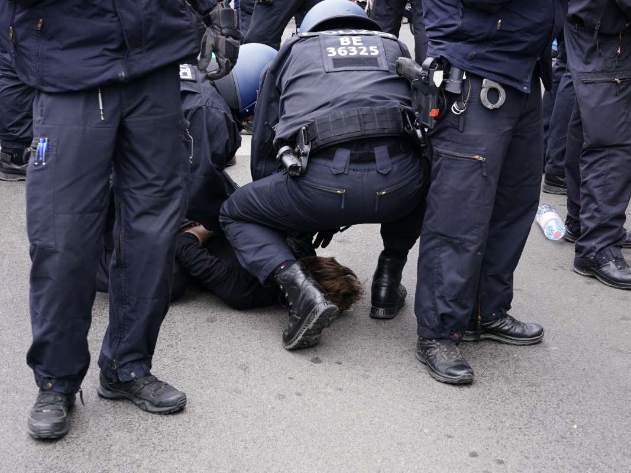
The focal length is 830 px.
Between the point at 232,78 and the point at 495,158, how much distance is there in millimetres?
1694

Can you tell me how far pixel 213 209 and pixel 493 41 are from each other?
5.09 ft

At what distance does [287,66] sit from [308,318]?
1118mm

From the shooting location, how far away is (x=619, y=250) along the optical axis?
4306 millimetres

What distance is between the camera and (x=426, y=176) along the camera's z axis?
3.46 metres

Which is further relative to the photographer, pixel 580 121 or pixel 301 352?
pixel 580 121

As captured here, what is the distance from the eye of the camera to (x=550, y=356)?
3.48 m

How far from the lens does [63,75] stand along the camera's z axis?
2.54 meters

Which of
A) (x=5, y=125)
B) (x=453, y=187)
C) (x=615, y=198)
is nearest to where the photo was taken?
(x=453, y=187)

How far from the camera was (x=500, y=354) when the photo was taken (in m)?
3.49

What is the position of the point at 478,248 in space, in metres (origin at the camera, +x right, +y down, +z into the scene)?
(0.63, 0.05, 3.20)

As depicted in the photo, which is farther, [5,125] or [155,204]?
[5,125]

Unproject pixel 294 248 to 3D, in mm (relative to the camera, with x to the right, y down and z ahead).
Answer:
(-97, 55, 3795)

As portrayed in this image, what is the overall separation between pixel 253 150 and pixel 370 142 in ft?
2.11

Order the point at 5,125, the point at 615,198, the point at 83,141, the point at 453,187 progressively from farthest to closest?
the point at 5,125 > the point at 615,198 > the point at 453,187 > the point at 83,141

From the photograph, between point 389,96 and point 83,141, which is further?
point 389,96

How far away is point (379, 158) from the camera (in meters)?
3.32

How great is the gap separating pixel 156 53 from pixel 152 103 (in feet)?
0.54

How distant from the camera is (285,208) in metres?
3.46

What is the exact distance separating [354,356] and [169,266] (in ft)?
3.12

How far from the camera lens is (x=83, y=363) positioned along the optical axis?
2794 mm

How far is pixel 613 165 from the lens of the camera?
4220 mm

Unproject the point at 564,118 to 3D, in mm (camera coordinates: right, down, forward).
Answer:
(1512, -716, 5056)
